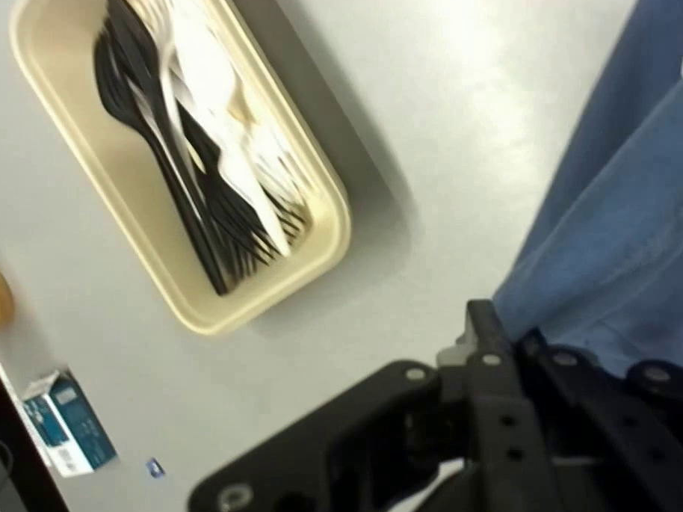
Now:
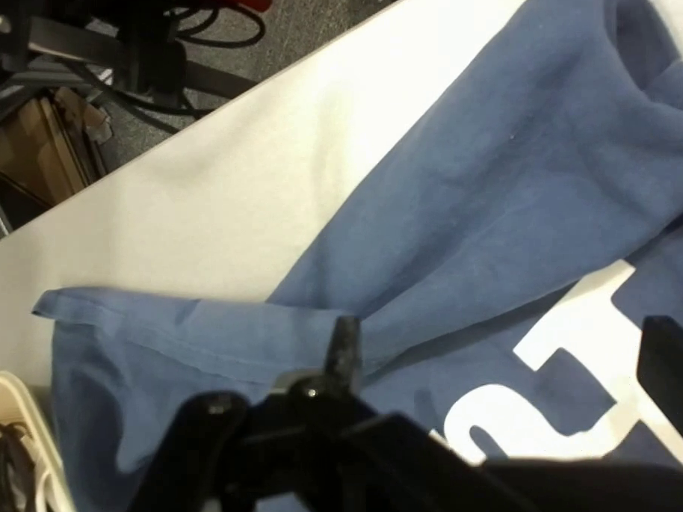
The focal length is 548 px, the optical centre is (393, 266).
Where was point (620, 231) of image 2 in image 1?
out of view
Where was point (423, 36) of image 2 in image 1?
out of view
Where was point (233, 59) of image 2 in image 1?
out of view
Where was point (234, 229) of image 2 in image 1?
out of view
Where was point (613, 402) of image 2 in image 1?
out of view
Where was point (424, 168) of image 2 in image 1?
out of view
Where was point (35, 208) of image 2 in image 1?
out of view
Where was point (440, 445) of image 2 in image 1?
on the gripper
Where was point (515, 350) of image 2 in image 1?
out of view
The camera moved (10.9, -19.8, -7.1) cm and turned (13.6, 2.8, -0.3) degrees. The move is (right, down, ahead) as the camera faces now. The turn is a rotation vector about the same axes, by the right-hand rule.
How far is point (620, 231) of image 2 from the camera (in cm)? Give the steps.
In image 1: out of view, so can't triangulate
Estimated depth ≈ 22.1 cm
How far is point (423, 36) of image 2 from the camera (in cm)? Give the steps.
In image 1: out of view, so can't triangulate
Estimated depth ≈ 27.0 cm
